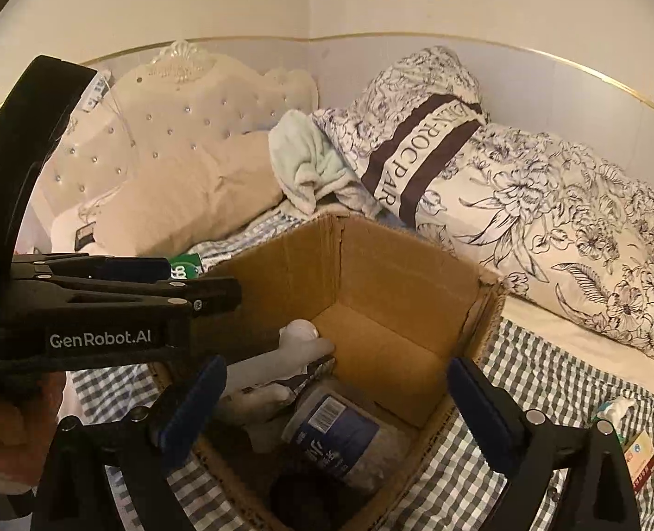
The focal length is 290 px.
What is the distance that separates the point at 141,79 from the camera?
811 mm

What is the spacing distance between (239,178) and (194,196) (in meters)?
0.127

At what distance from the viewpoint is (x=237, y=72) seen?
1.111 m

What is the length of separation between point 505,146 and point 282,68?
1365mm

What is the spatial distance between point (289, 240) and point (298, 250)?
20 millimetres

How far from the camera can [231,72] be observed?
1.092 meters

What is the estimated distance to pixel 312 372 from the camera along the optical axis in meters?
0.253

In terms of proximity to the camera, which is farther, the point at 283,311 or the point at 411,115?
the point at 411,115

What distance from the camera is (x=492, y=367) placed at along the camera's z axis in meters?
0.320

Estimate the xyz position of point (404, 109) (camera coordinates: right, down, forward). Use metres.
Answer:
(0.160, -0.334, 0.526)

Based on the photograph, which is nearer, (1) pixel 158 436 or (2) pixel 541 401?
(1) pixel 158 436

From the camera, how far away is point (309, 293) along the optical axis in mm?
373

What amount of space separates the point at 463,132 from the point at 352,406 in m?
0.513

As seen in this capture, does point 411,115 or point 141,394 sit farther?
point 411,115

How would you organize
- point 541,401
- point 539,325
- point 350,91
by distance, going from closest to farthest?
point 541,401, point 539,325, point 350,91

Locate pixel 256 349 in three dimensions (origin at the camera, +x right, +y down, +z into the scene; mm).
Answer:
(-86, 101, 330)

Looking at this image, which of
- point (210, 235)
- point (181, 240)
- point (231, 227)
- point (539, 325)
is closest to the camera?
point (539, 325)

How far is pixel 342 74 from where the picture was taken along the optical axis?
1332 mm

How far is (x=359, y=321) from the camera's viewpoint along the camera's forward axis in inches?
15.44

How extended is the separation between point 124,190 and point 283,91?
3.693ft

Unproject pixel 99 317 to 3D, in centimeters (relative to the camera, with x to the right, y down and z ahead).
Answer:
(-6.7, 1.5, 6.4)

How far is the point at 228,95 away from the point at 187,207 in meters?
0.949

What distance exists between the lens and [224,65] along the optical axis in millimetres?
1062
